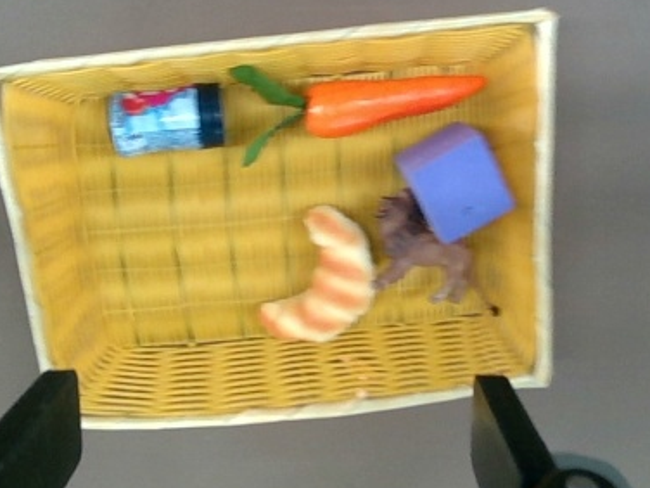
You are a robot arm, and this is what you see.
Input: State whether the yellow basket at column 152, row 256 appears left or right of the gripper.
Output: left
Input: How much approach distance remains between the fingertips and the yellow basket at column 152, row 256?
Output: 14.7 inches
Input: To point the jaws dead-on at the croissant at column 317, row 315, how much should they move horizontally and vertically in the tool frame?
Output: 0.2 inches right / 4.5 inches down
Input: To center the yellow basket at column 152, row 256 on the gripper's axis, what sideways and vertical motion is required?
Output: 5.0 inches left / 2.9 inches down
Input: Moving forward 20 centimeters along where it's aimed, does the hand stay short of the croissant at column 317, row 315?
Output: yes
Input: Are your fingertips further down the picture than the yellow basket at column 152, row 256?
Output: yes
